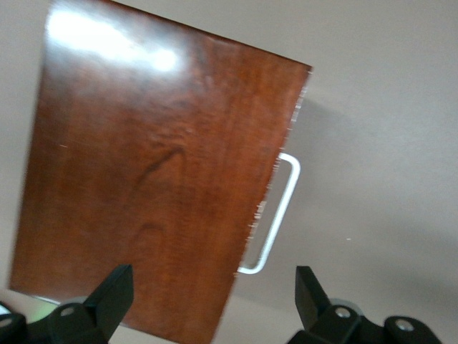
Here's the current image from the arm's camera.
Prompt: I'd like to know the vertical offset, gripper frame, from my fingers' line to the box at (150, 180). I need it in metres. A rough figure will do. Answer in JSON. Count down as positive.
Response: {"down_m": -0.05}

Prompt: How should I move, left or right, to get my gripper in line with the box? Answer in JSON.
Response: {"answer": "left"}

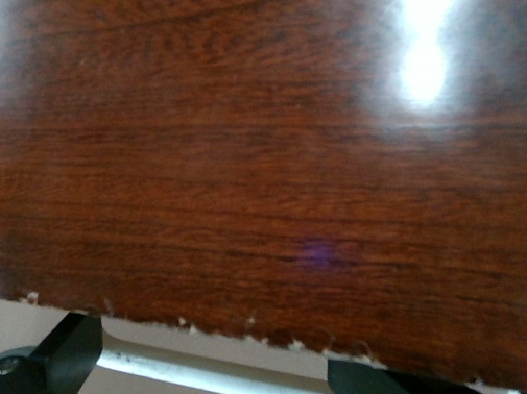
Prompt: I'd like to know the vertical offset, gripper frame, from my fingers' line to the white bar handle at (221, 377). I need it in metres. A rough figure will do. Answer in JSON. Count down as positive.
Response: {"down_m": 0.02}

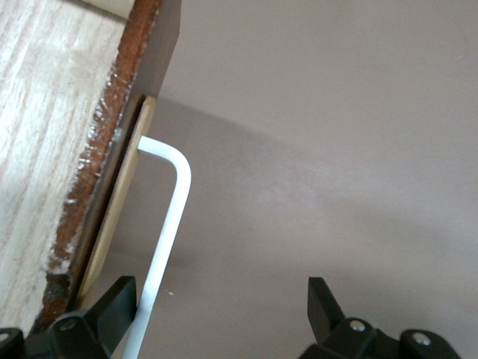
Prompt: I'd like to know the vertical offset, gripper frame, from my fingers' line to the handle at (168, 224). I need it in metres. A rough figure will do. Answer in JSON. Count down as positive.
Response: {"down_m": -0.04}

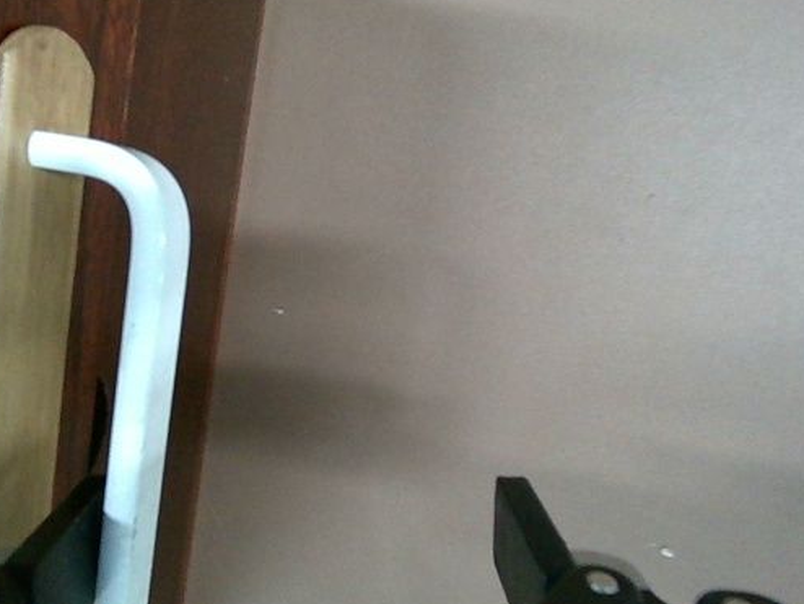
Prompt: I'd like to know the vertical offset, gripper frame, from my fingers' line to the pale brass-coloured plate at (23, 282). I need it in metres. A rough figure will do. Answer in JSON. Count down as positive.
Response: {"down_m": -0.06}

